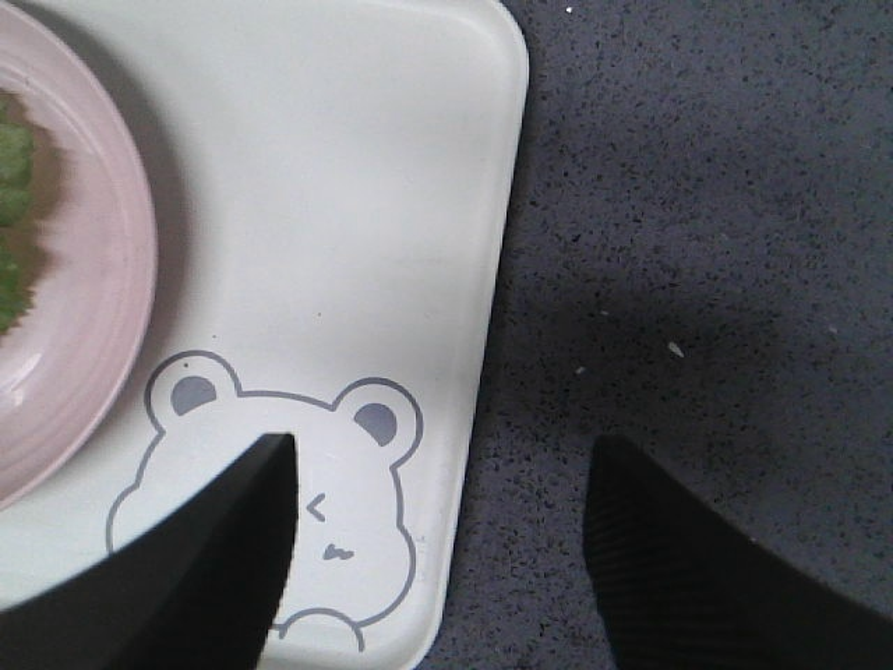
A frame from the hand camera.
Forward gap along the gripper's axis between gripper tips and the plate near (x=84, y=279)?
147 mm

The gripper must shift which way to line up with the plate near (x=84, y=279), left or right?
left

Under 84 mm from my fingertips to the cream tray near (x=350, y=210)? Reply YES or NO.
NO

